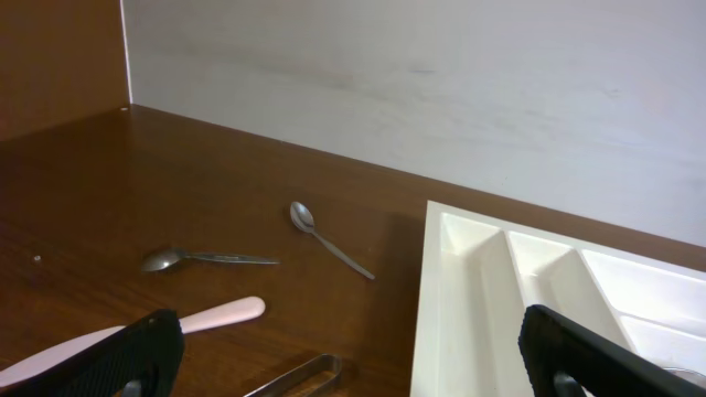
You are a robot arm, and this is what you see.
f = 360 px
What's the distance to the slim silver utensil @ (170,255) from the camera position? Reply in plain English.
I'd estimate 13 inches.
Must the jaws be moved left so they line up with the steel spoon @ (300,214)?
Yes
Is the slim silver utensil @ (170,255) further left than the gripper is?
Yes
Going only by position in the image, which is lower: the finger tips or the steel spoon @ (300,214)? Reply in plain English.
In the image, the finger tips appear lower than the steel spoon @ (300,214).
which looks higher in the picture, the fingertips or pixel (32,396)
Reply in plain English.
The fingertips are higher in the picture.
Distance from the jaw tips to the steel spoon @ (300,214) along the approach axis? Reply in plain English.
Roughly 13 inches.
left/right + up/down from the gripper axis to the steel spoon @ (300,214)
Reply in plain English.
The alignment correction needed for the steel spoon @ (300,214) in the end effector's frame is 3 inches left and 5 inches down.
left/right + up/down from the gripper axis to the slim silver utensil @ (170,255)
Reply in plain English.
The gripper should go 7 inches left and 5 inches down.
